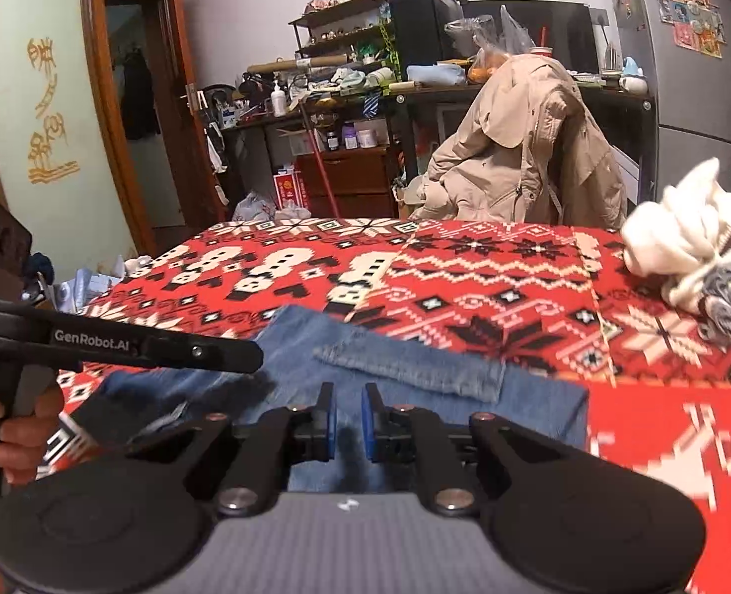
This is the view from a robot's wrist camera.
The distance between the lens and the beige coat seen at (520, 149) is 720 millimetres.
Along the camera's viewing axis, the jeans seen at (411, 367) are 222 millimetres out.
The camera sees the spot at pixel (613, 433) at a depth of 179 millimetres.
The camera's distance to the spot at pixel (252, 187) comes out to 2440 millimetres.
